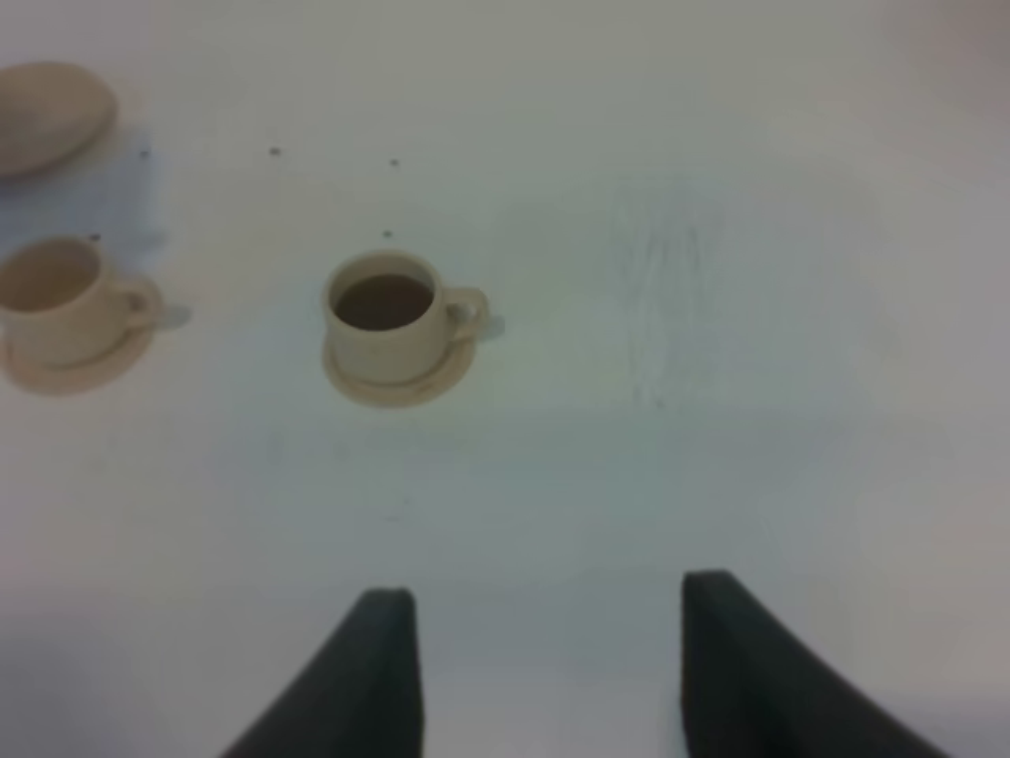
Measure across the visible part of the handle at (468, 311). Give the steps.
Real size: about 2.5 cm
Opposite edges: (465, 288), (472, 336)
Apparent size = sqrt((472 - 465)^2 + (336 - 288)^2) = 49 px
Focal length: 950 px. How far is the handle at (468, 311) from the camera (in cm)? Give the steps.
Distance from the camera = focal length * real size / apparent size = 950 * 2.5 / 49 = 48.5 cm
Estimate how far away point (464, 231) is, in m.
0.533
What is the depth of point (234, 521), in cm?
42.4
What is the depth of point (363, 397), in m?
0.463
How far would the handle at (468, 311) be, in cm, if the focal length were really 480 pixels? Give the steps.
Distance from the camera = focal length * real size / apparent size = 480 * 2.5 / 49 = 24.5 cm
